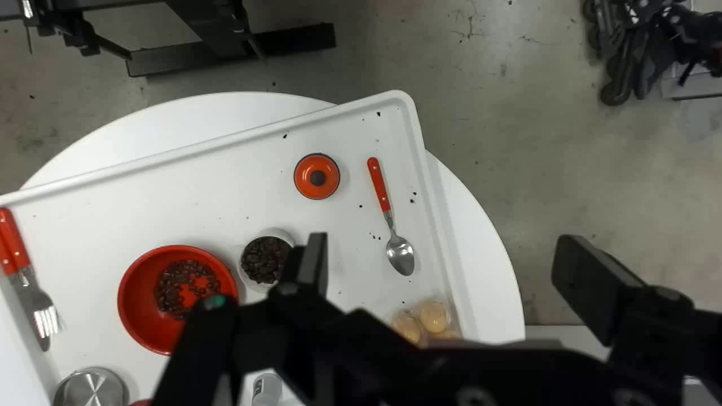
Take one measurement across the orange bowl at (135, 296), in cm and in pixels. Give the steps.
Physical size ≈ 15.9 cm
Edge pixels: (126, 329), (213, 256)
Size in pixels = √((213 - 126)² + (329 - 256)²) = 114 px
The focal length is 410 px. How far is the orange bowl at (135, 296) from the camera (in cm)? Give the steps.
Distance = focal length · physical size / size in pixels = 410 · 15.9 / 114 = 57.2 cm
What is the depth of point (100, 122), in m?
1.411
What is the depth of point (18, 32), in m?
1.330
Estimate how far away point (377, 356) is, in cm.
8.5
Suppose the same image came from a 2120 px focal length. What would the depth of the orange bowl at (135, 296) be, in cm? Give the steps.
Distance = focal length · physical size / size in pixels = 2120 · 15.9 / 114 = 295.7 cm
